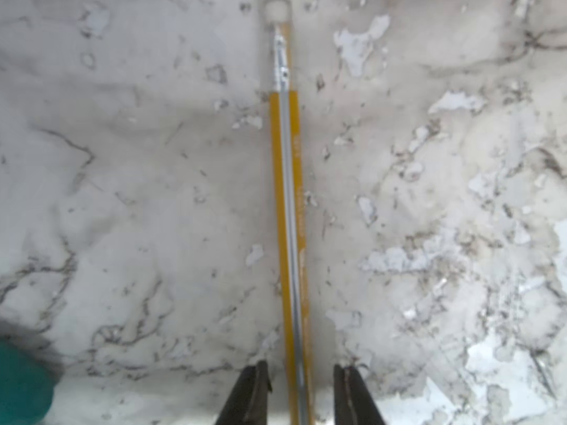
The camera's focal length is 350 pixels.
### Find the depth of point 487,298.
3.9 in

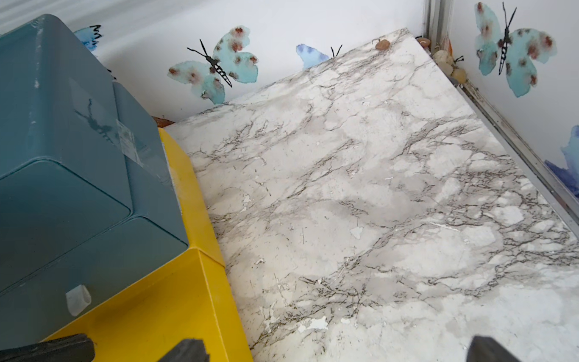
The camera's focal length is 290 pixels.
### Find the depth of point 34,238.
9.0 in

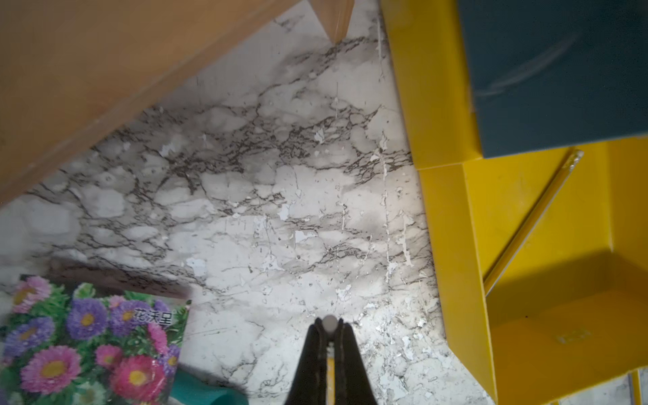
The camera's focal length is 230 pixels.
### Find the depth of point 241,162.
7.2 in

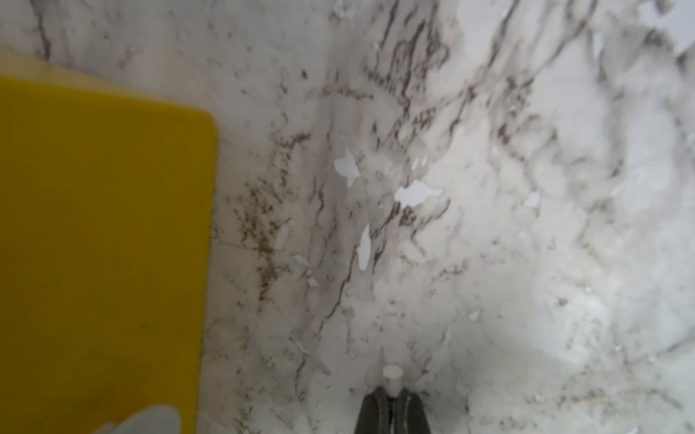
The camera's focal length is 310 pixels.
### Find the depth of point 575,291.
2.7 in

